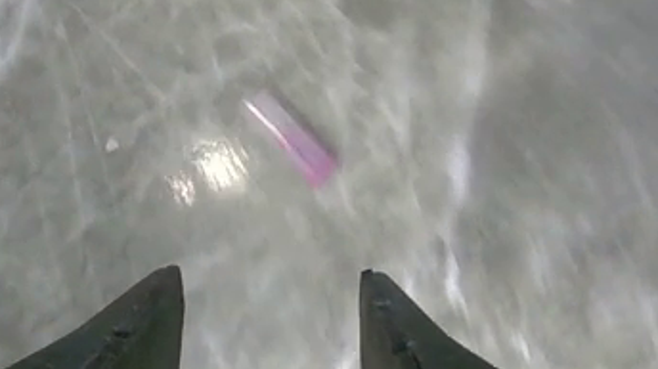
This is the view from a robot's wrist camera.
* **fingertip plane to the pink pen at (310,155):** 0.105 m
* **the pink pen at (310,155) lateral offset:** 0.011 m to the right
